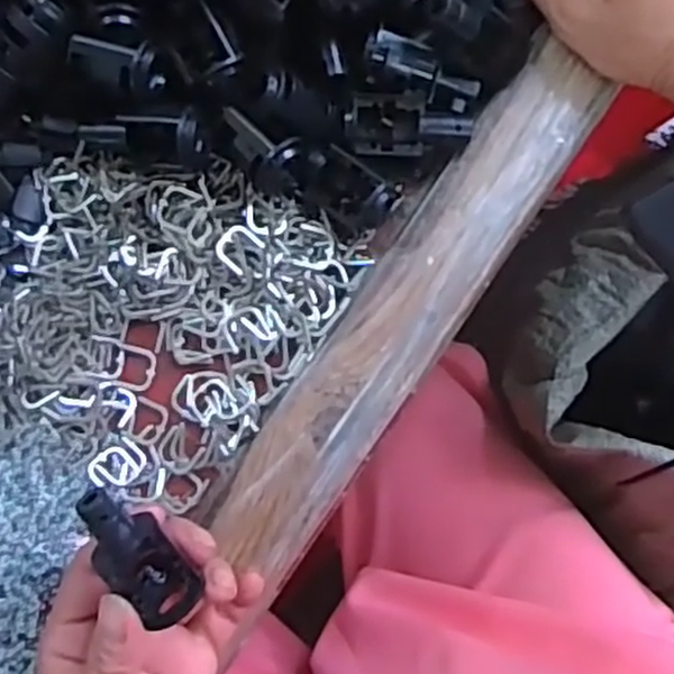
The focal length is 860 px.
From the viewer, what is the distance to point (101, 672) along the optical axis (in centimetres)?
28.7

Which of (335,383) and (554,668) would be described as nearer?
(335,383)

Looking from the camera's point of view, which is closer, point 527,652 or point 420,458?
point 527,652

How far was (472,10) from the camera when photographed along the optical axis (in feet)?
1.15

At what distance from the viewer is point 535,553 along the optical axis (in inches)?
18.90

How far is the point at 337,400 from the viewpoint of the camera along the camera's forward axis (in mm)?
364

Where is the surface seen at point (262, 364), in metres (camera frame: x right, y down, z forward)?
(-0.033, 0.012, 0.374)

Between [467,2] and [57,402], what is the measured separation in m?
0.24

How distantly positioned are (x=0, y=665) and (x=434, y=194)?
272 mm

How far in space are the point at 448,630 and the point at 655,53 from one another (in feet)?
0.95

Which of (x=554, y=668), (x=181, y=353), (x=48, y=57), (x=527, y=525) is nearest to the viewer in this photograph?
(x=48, y=57)

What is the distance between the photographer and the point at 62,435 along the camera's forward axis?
1.190 feet

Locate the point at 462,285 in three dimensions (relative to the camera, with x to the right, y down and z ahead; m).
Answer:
(0.054, -0.022, 0.370)

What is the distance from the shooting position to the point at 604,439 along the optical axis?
0.46 meters

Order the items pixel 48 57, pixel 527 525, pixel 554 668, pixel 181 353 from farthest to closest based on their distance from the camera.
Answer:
pixel 527 525, pixel 554 668, pixel 181 353, pixel 48 57

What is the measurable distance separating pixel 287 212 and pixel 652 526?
29.5cm

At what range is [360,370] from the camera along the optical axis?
36.6 centimetres

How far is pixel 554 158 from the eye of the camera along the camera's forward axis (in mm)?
376

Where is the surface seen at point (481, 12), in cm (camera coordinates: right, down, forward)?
(5.8, -13.2, 35.1)

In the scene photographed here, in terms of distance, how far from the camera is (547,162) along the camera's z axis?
375 millimetres

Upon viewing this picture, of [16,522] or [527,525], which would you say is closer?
[16,522]

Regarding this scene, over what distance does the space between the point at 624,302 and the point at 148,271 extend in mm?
268

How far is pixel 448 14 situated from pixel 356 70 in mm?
46
